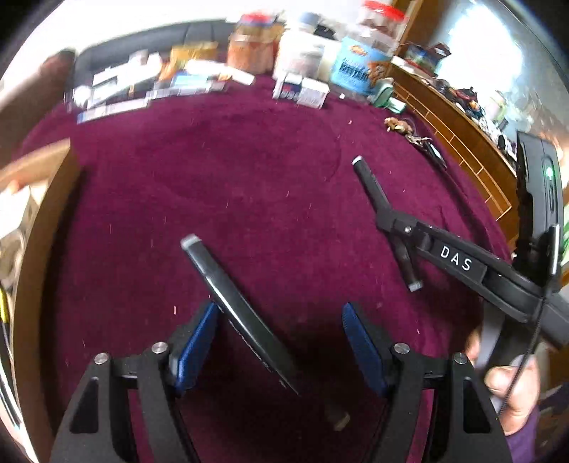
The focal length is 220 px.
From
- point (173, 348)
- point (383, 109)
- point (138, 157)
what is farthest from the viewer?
point (383, 109)

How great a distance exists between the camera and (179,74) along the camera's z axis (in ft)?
0.830

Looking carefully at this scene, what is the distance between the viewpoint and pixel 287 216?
16.8 centimetres

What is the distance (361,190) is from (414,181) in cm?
11.0

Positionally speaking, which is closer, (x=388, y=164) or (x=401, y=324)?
(x=401, y=324)

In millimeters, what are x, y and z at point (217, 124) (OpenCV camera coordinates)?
(-73, -139, 216)

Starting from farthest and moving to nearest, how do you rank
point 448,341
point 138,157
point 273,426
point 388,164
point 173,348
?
point 388,164 → point 138,157 → point 448,341 → point 273,426 → point 173,348

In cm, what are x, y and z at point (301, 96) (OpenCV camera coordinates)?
(3.0, -22.3, 27.0)

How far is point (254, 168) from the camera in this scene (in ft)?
0.616

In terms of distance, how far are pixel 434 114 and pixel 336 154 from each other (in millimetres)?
983

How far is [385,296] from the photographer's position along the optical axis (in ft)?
0.495

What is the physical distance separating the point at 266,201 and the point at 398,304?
0.133 metres

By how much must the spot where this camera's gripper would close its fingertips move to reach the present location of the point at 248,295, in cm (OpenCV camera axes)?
(-2.0, -0.4, 0.1)

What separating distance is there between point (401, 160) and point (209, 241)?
28.0 centimetres

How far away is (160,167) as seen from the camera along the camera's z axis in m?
0.168

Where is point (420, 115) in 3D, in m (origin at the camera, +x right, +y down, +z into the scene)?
(0.710, -0.660, 0.798)

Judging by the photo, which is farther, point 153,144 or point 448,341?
point 153,144

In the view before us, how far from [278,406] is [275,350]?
36 mm

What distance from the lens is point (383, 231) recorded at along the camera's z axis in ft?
0.601

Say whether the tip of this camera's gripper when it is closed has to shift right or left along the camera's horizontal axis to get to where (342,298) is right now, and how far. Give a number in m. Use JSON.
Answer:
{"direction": "right", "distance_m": 0.042}

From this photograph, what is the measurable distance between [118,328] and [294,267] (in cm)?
12.5

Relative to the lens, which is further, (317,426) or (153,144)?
(153,144)

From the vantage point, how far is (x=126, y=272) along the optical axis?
0.119 m

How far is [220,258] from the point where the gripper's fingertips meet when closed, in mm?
49

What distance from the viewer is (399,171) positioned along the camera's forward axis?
246 mm

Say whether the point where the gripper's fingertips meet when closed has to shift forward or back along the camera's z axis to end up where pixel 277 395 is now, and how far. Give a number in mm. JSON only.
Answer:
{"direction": "back", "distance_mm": 26}

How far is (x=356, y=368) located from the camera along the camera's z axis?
0.120 metres
